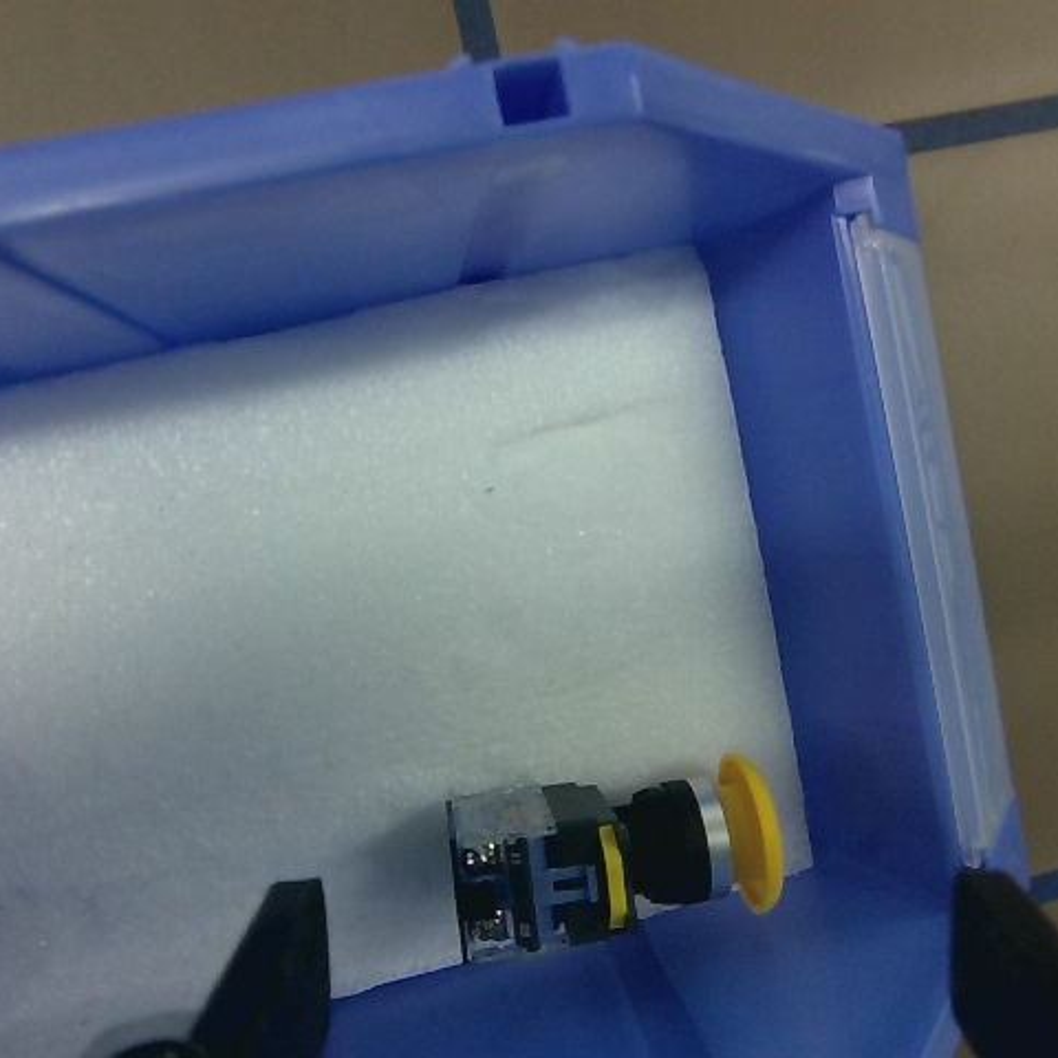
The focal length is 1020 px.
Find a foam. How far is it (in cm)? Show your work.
Location: (195, 616)
Edge pixels: (207, 348), (347, 992)
Apparent size = √((347 - 207)² + (992 - 348)²) = 659 px
Actual size ≈ 16.7 cm
Distance from the camera = focal length · actual size / apparent size = 1020 · 16.7 / 659 = 25.8 cm
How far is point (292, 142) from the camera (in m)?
0.145
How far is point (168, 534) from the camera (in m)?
0.247
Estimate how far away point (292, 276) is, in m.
0.204
